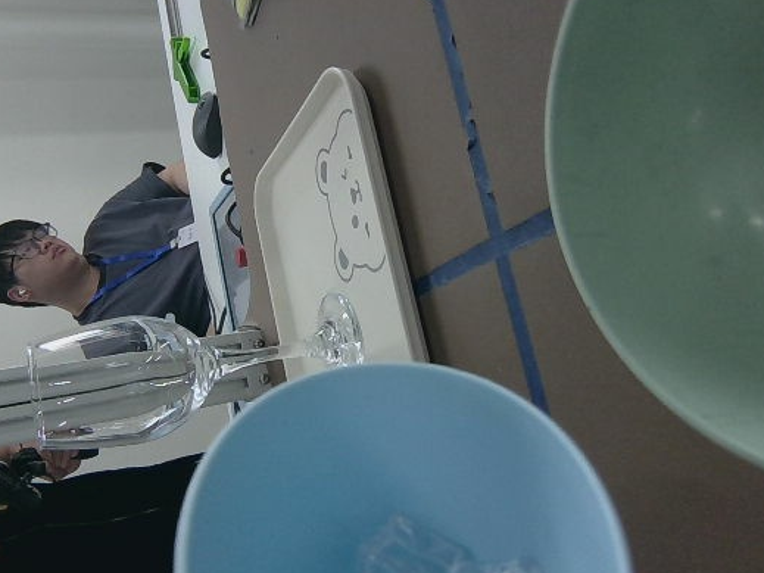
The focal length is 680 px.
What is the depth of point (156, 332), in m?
0.41
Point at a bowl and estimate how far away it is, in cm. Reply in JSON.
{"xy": [694, 176], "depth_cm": 18.5}
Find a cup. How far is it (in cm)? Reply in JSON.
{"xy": [399, 501], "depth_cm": 20.1}
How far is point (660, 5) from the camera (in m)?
0.17
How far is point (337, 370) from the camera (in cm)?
19.4
